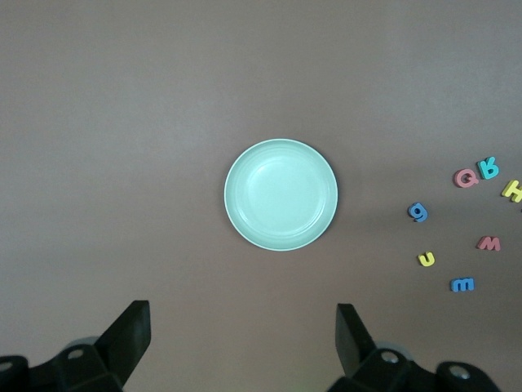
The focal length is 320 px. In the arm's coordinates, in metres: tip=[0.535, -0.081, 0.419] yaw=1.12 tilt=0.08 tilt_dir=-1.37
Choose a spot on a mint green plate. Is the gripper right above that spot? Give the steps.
Mint green plate: at (280, 184)
Where the gripper would land: (272, 202)
Gap right in the picture ≈ 0.015 m
Gap up in the picture ≈ 0.034 m
Picture right, in the arm's axes = (cos(yaw), sin(yaw)) = (cos(1.12), sin(1.12)) = (0.436, 0.900)
Picture up, in the arm's axes = (-sin(yaw), cos(yaw)) = (-0.900, 0.436)
Move = gap right * picture right + gap up * picture up = 0.015 * (0.436, 0.900) + 0.034 * (-0.900, 0.436) = (-0.024, 0.028) m
New position = tip + move = (0.535, -0.081) + (-0.024, 0.028) = (0.511, -0.053) m
Length of the move = sqrt((-0.024)^2 + 0.028^2) = 0.037 m
Lined up (within 0.02 m)? 0.037 >= 0.02, so no
